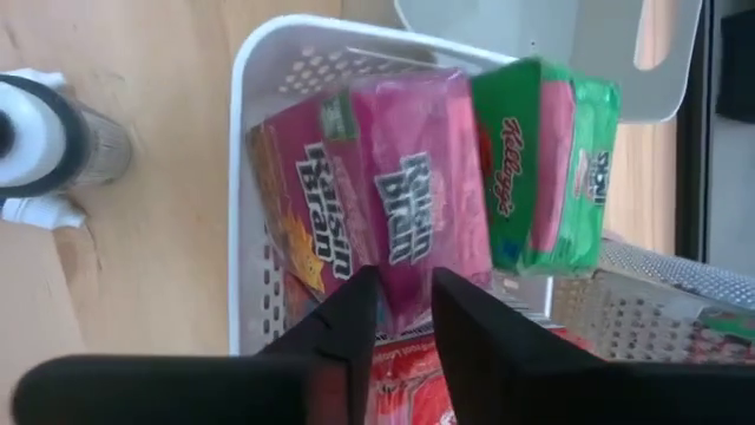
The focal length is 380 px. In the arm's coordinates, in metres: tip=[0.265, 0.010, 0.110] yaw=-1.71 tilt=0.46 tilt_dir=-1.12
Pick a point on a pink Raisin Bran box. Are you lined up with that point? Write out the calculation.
Pink Raisin Bran box: pixel (366, 157)
Going straight down, the gripper lands at: (411, 279)
Offset right in the picture: about -0.016 m
Offset up in the picture: about 0.034 m
Picture right, in the arm's axes = (cos(yaw), sin(yaw)) = (cos(-1.71), sin(-1.71)) = (-0.139, -0.990)
Picture up, in the arm's axes = (-sin(yaw), cos(yaw)) = (0.990, -0.139)
Move = offset right * picture right + offset up * picture up = -0.016 * (-0.139, -0.990) + 0.034 * (0.990, -0.139) = (0.036, 0.011) m
New position = tip + move = (0.265, 0.010) + (0.036, 0.011) = (0.301, 0.021) m
Distance to move = sqrt(0.036^2 + 0.011^2) = 0.038 m
Lined up (within 0.02 m)? 0.038 >= 0.02, so no
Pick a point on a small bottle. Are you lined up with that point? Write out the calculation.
Small bottle: pixel (64, 143)
Going straight down, the gripper lands at: (411, 279)
Offset right in the picture: about -0.092 m
Offset up in the picture: about 0.040 m
Picture right, in the arm's axes = (cos(yaw), sin(yaw)) = (cos(-1.71), sin(-1.71)) = (-0.139, -0.990)
Picture up, in the arm's axes = (-sin(yaw), cos(yaw)) = (0.990, -0.139)
Move = offset right * picture right + offset up * picture up = -0.092 * (-0.139, -0.990) + 0.040 * (0.990, -0.139) = (0.052, 0.086) m
New position = tip + move = (0.265, 0.010) + (0.052, 0.086) = (0.317, 0.096) m
Distance to move = sqrt(0.052^2 + 0.086^2) = 0.100 m
Lined up (within 0.02 m)? 0.100 >= 0.02, so no
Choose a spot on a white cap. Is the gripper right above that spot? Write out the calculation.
White cap: pixel (32, 157)
Going straight down, the gripper lands at: (411, 279)
Offset right in the picture: about -0.096 m
Offset up in the picture: about 0.035 m
Picture right, in the arm's axes = (cos(yaw), sin(yaw)) = (cos(-1.71), sin(-1.71)) = (-0.139, -0.990)
Picture up, in the arm's axes = (-sin(yaw), cos(yaw)) = (0.990, -0.139)
Move = offset right * picture right + offset up * picture up = -0.096 * (-0.139, -0.990) + 0.035 * (0.990, -0.139) = (0.048, 0.090) m
New position = tip + move = (0.265, 0.010) + (0.048, 0.090) = (0.313, 0.100) m
Distance to move = sqrt(0.048^2 + 0.090^2) = 0.102 m
Lined up (within 0.02 m)? 0.102 >= 0.02, so no
